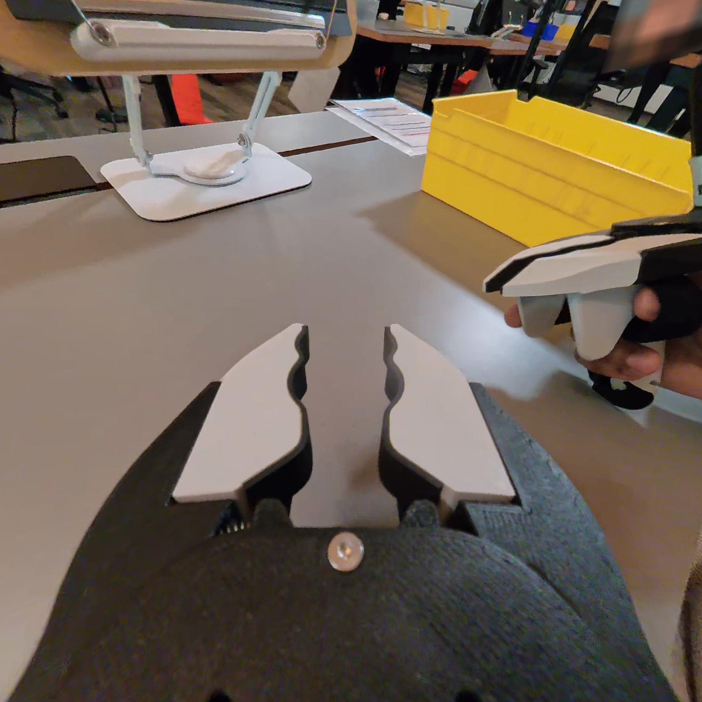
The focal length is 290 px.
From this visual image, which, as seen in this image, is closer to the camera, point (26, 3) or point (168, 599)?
point (168, 599)

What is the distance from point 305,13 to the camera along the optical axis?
0.938 feet

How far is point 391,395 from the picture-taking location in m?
0.112

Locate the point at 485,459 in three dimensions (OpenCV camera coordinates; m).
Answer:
(0.032, 0.026, 0.070)

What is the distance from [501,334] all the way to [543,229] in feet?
0.560

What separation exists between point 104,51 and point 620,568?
1.505ft

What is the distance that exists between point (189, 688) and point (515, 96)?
2.173 feet

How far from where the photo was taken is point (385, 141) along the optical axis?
21.71 inches

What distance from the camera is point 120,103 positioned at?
261.2cm

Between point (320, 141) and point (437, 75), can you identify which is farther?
point (437, 75)

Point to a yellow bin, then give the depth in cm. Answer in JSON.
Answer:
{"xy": [551, 178], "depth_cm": 30.8}

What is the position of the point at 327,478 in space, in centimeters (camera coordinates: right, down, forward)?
(-1.4, 7.5, 17.3)

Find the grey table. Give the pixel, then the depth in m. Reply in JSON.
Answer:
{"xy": [227, 289], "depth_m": 0.263}

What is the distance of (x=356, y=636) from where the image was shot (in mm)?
41

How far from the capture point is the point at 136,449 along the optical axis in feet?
0.561

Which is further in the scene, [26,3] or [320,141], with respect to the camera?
[320,141]

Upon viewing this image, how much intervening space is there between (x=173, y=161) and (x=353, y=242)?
0.282 m

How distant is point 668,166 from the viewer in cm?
36.9

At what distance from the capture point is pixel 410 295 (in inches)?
11.26
